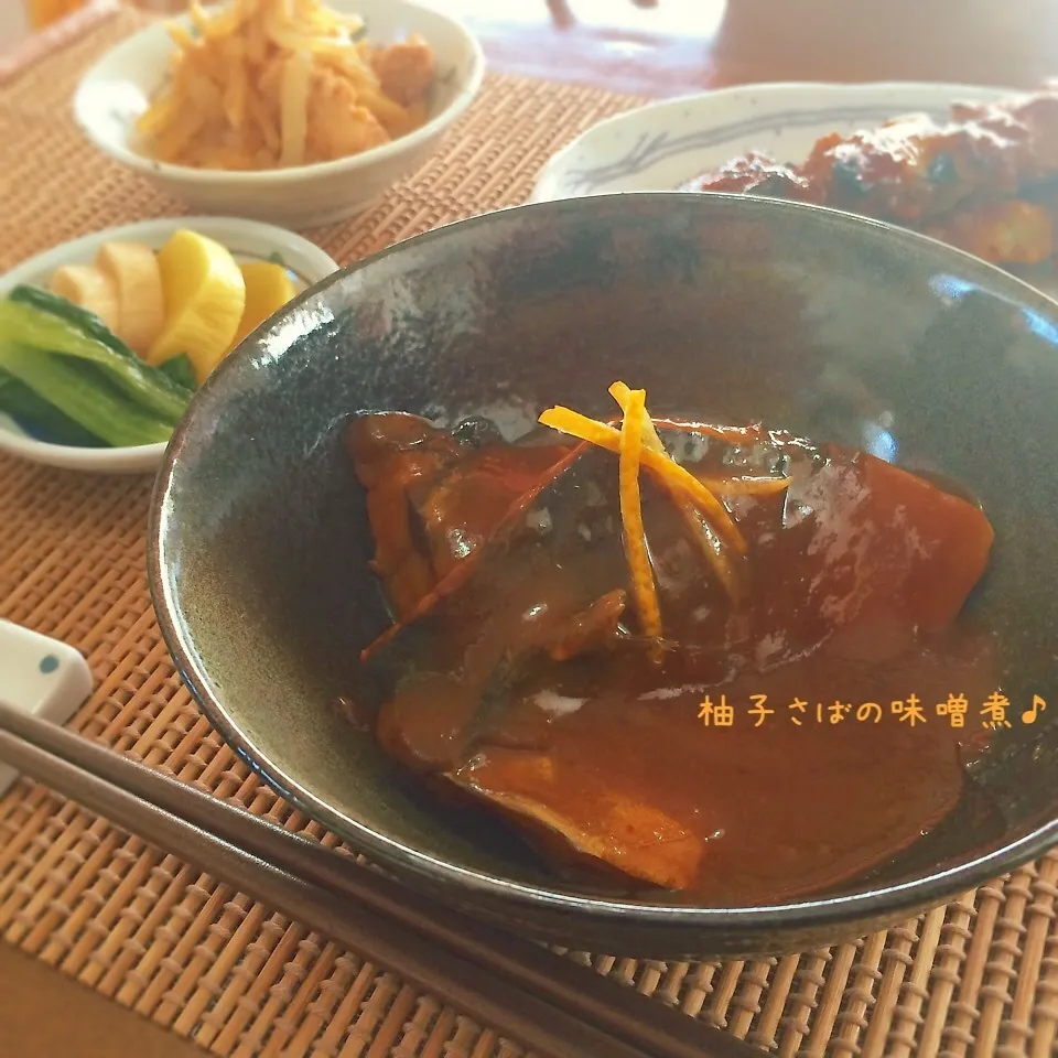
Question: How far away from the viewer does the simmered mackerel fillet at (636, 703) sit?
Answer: I'd say 275 mm.

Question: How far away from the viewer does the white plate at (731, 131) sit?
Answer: I'd say 416 mm.

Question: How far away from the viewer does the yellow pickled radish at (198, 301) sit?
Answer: I'd say 355 mm.

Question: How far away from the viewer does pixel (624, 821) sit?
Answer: I'd say 260 mm.

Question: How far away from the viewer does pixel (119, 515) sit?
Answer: I'd say 344 mm.

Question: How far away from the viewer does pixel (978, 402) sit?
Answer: I'd say 286 mm.

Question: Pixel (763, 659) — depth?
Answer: Around 280 mm.

